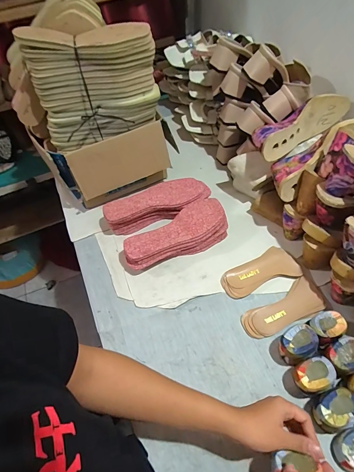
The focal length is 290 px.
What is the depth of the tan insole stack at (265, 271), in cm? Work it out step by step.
Edges: (221, 286), (294, 259)
Real size ≈ 16.8 cm
Apparent size = √((294 − 221)² + (286 − 259)²) = 78 px
Distance from the camera = focal length × real size / apparent size = 290 × 16.8 / 78 = 62.5 cm
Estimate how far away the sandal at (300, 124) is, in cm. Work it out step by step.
Edges: (259, 149), (346, 96)
Real size ≈ 22.5 cm
Apparent size = √((346 − 259)² + (149 − 96)²) = 102 px
Distance from the camera = focal length × real size / apparent size = 290 × 22.5 / 102 = 64.0 cm
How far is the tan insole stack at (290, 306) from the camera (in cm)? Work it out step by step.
Edges: (245, 333), (318, 288)
Real size ≈ 17.0 cm
Apparent size = √((318 − 245)² + (333 − 288)²) = 86 px
Distance from the camera = focal length × real size / apparent size = 290 × 17.0 / 86 = 57.3 cm
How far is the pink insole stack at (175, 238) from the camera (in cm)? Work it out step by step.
Edges: (127, 264), (224, 211)
Real size ≈ 25.4 cm
Apparent size = √((224 − 127)² + (264 − 211)²) = 111 px
Distance from the camera = focal length × real size / apparent size = 290 × 25.4 / 111 = 66.4 cm
